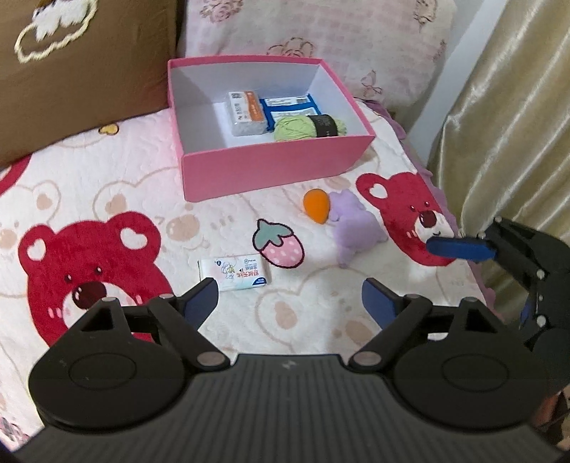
farther from camera: point x=280, y=324 or point x=308, y=129? Tell me briefly.
Answer:
Point x=308, y=129, I'd say.
Say the depth of the bear-print blanket at x=107, y=199. Report lengths in millimeters. Tell me briefly.
Answer:
Maybe 324 mm.
Can you tell me whether point x=323, y=432 or point x=249, y=211 is closer to the camera? Tell me briefly.
Answer:
Point x=323, y=432, I think.
